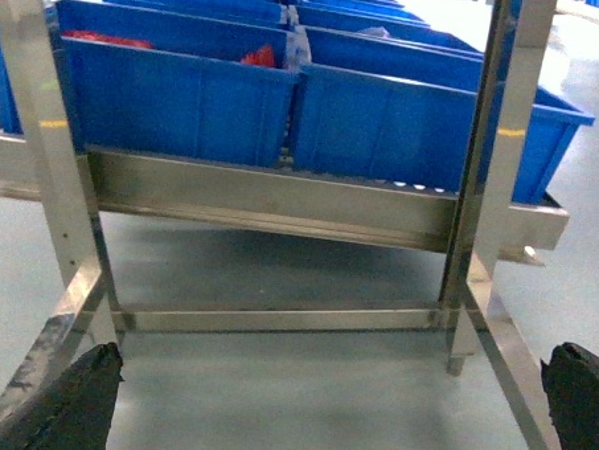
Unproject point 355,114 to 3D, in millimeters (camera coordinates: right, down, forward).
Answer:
(88, -177, 853)

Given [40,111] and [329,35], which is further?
[329,35]

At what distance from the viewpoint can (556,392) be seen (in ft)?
0.32

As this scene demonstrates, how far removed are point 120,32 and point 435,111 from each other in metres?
0.67

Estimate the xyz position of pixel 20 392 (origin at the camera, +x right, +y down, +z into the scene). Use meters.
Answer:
(-0.313, 0.188, 0.574)

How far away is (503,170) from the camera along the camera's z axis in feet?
2.38

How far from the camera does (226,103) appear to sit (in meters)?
0.83

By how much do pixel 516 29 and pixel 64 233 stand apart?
691mm

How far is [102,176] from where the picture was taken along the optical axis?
0.84m

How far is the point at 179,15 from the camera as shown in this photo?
1082mm

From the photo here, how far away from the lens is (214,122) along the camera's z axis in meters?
0.85

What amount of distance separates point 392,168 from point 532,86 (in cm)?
28.0

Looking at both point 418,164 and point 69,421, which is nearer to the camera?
point 69,421

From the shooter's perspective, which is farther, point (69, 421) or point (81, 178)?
point (81, 178)

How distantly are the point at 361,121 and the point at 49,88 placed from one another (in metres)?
0.46

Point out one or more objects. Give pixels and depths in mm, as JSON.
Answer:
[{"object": "shiny stainless steel rack", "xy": [247, 193], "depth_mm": 864}]

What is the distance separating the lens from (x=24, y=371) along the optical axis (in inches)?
23.82

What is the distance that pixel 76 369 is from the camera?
88 mm
